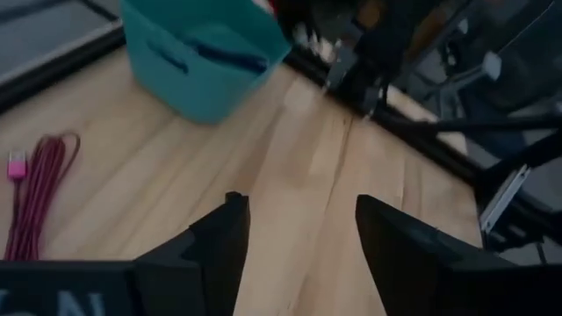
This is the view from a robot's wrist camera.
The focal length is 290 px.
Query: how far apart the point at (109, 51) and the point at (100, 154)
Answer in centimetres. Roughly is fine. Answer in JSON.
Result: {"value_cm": 18}
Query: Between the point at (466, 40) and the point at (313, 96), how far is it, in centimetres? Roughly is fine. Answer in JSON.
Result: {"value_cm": 247}
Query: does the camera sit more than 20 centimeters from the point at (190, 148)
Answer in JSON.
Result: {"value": true}
